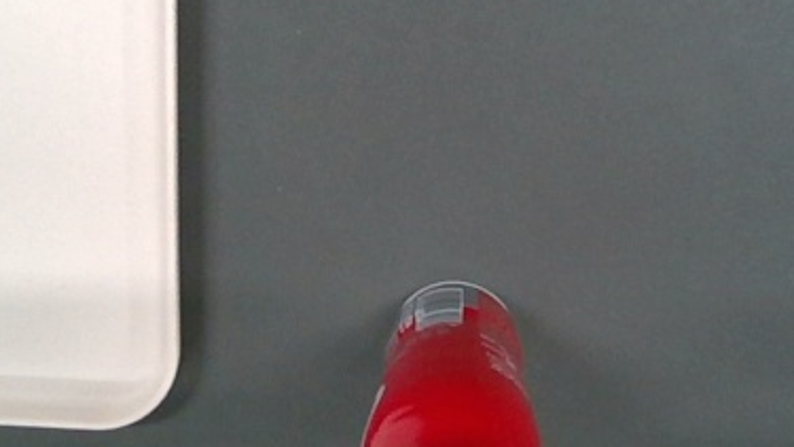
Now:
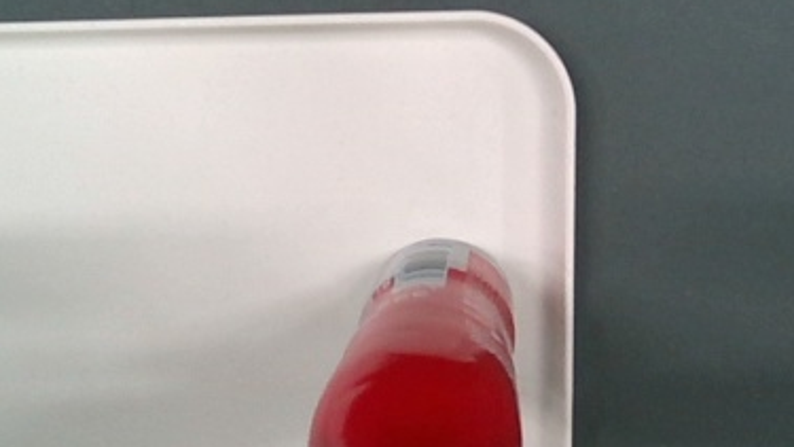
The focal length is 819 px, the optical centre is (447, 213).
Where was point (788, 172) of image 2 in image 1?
out of view
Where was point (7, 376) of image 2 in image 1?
out of view
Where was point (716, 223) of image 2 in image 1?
out of view
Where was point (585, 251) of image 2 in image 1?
out of view
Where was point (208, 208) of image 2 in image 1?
out of view
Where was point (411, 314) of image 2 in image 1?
moved
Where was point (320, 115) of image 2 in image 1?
out of view
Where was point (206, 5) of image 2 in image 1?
out of view
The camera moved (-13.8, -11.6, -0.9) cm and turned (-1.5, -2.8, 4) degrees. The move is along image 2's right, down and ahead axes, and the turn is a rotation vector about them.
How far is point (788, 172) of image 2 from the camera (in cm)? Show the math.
Match in image 1: out of view, so can't triangulate
Depth by eye ~ 30.0 cm
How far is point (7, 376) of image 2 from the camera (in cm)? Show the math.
Match in image 1: out of view, so can't triangulate
Depth by eye ~ 32.5 cm
